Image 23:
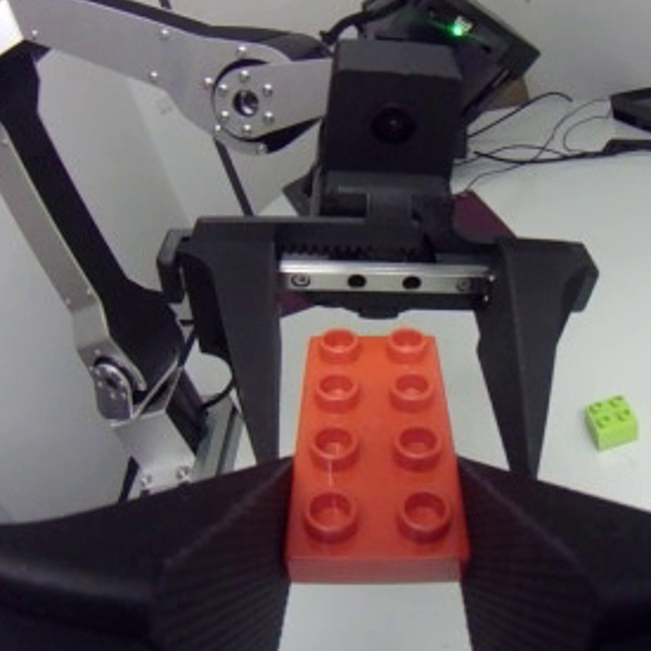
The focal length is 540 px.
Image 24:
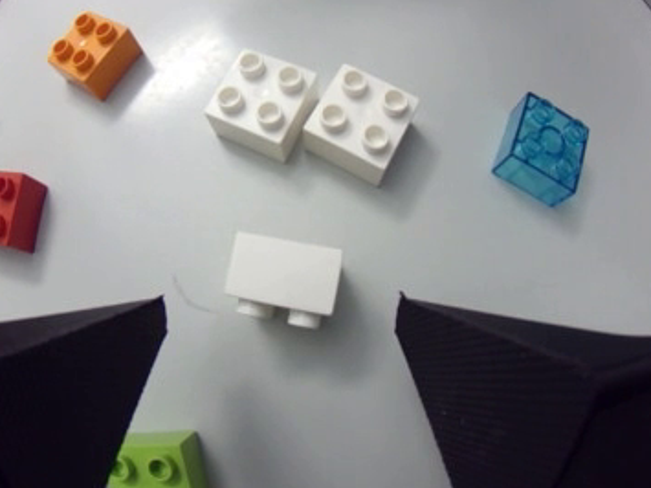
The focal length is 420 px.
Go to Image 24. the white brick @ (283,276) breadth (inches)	0.8
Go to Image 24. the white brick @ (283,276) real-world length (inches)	1.2
